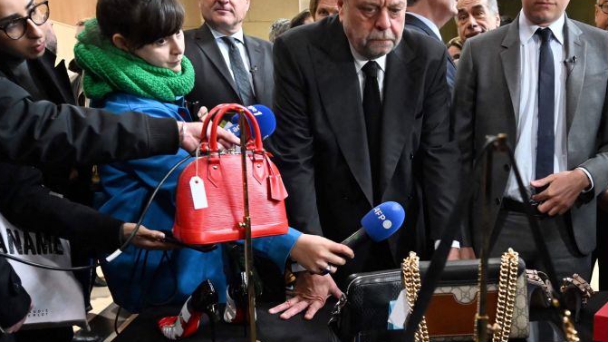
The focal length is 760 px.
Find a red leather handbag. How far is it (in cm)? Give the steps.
Location: (229, 187)
Opposite edges: (217, 242), (246, 108)
Size in the image = √((246 - 217)² + (242 - 108)²) = 137 px
True size ≈ 25.3 cm
Depth = focal length × true size / size in the image = 760 × 25.3 / 137 = 140.4 cm
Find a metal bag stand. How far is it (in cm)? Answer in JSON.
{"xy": [250, 339], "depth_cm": 149.3}
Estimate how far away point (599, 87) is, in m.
2.016
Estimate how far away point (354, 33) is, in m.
1.849
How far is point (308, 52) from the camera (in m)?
1.901
